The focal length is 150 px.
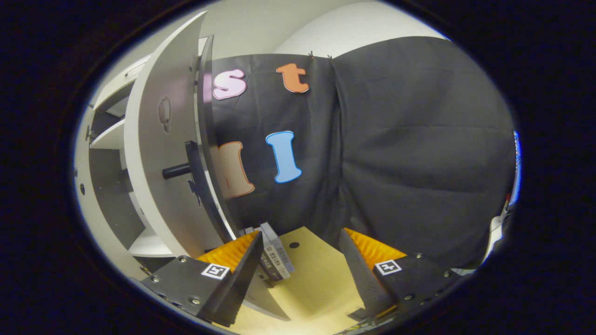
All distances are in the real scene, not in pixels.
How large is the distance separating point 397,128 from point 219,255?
0.67 meters

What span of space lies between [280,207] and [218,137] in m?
0.49

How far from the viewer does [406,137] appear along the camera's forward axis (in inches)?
18.18

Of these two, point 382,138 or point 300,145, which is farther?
point 300,145

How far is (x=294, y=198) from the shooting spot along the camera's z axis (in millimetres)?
762

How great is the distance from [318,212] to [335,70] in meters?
0.99

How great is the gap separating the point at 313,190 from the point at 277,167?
0.24 meters

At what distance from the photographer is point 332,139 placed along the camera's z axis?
761mm

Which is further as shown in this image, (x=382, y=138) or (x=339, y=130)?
(x=339, y=130)

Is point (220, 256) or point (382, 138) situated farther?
point (382, 138)

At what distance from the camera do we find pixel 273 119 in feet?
2.16

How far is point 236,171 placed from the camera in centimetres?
61.6

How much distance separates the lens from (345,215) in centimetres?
87.9

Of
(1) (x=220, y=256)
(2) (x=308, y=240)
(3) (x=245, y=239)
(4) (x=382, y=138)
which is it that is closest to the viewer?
(1) (x=220, y=256)

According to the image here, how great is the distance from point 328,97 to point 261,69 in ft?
1.36

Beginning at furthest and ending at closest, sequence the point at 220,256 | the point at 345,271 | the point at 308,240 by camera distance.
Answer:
the point at 308,240 > the point at 345,271 > the point at 220,256

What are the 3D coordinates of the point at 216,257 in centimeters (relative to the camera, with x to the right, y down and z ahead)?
(-6.2, 7.4, 8.2)

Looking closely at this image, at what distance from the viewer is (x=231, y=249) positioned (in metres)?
0.10

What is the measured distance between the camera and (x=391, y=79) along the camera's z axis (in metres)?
0.44

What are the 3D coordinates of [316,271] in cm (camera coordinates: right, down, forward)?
(7.1, 45.0, 46.2)

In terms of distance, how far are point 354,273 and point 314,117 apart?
757 millimetres

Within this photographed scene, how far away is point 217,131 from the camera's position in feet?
1.84

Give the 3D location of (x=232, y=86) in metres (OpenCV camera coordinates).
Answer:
(-0.320, -0.461, 0.549)
